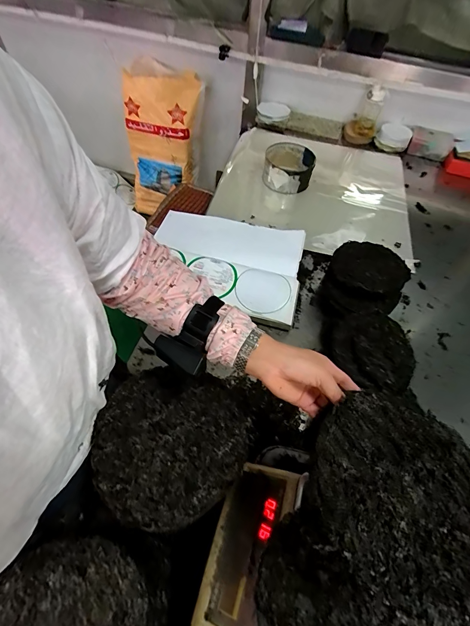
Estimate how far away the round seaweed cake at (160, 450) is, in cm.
42.8
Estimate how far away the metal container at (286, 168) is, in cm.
122.6
